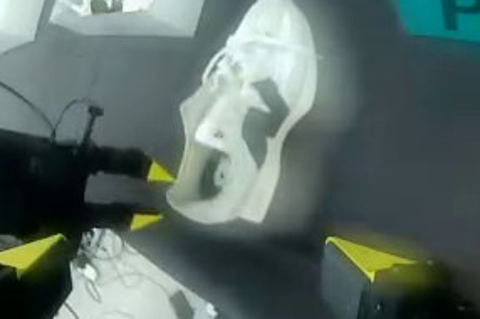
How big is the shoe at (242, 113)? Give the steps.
Actual size ≈ 27.7 cm
Edges: (198, 220), (290, 0)
Size in the image = √((290 − 198)² + (220 − 0)²) = 238 px
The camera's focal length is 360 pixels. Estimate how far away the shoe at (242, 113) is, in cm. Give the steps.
Depth = focal length × actual size / size in the image = 360 × 27.7 / 238 = 41.9 cm
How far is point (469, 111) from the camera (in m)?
0.28
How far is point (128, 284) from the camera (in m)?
1.64
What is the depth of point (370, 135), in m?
0.35
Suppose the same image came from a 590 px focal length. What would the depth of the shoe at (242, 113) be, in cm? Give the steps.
Depth = focal length × actual size / size in the image = 590 × 27.7 / 238 = 68.7 cm
